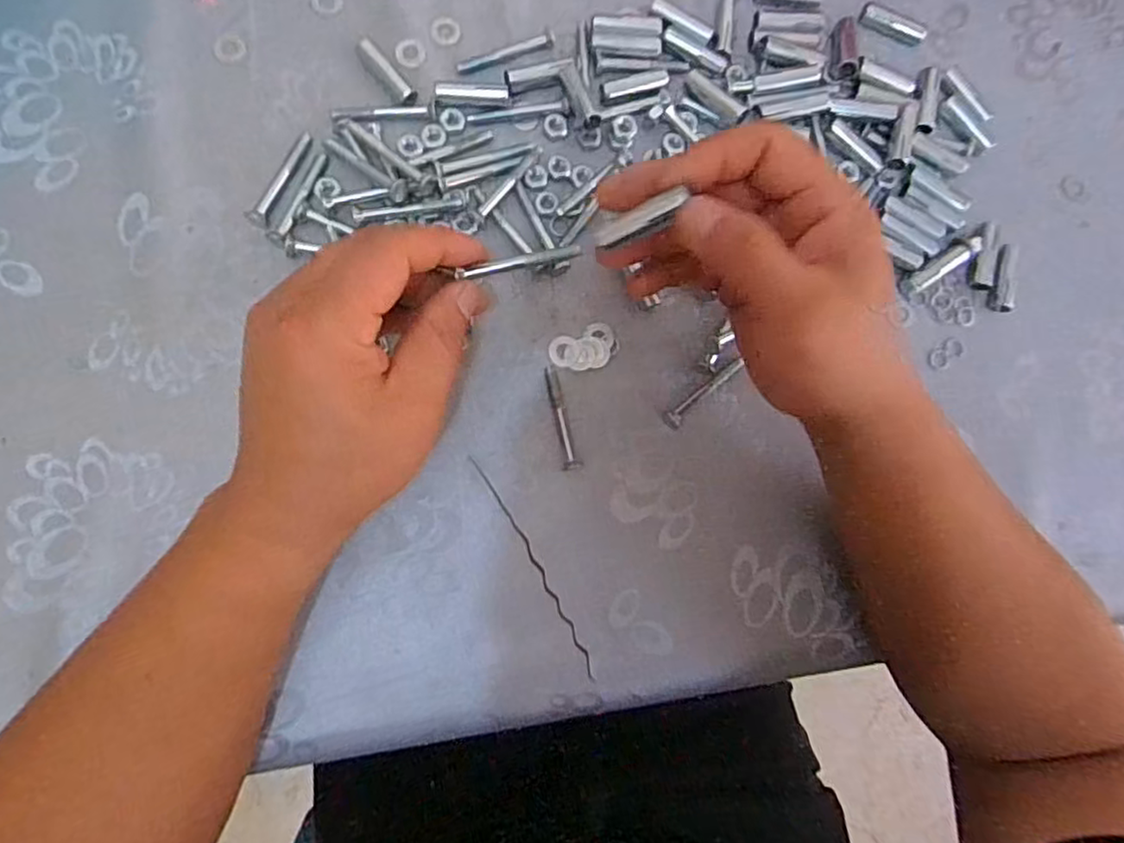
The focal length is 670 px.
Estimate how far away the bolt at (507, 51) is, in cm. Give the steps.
Endpoints: (457, 73), (554, 37)
Physical span: about 5.7 cm
Span in pixels = sqrt((554 - 457)^2 + (73 - 37)^2) = 103 px
Distance = focal length * physical span / span in pixels = 670 * 5.7 / 103 = 37.1 cm
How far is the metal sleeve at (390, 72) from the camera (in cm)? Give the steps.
Endpoints: (359, 40), (412, 105)
Physical span: about 4.5 cm
Span in pixels = sqrt((412 - 359)^2 + (105 - 40)^2) = 84 px
Distance = focal length * physical span / span in pixels = 670 * 4.5 / 84 = 35.9 cm
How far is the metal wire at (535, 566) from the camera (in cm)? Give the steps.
Endpoints: (475, 459), (594, 675)
Physical span: about 12.7 cm
Span in pixels = sqrt((594 - 475)^2 + (675 - 459)^2) = 247 px
Distance = focal length * physical span / span in pixels = 670 * 12.7 / 247 = 34.4 cm
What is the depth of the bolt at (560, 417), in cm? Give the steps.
Endpoints: (547, 366), (573, 469)
Physical span: about 5.6 cm
Span in pixels = sqrt((573 - 547)^2 + (469 - 366)^2) = 106 px
Distance = focal length * physical span / span in pixels = 670 * 5.6 / 106 = 35.4 cm
